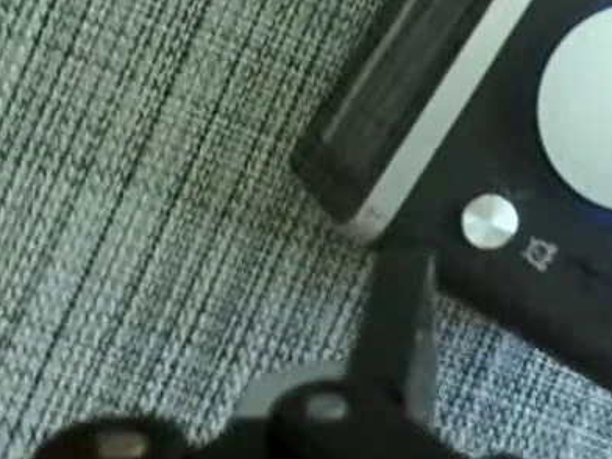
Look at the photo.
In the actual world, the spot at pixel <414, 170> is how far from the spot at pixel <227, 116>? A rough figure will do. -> 4 in
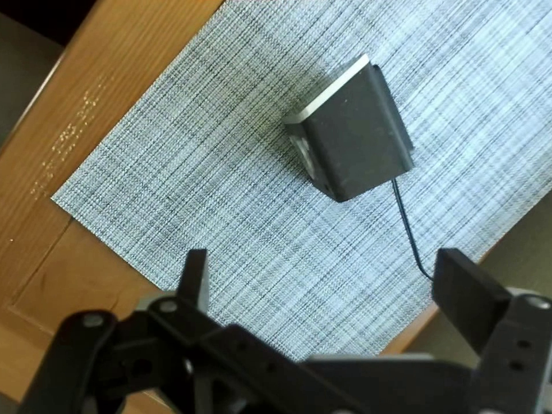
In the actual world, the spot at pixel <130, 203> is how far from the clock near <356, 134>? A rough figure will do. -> 8 in
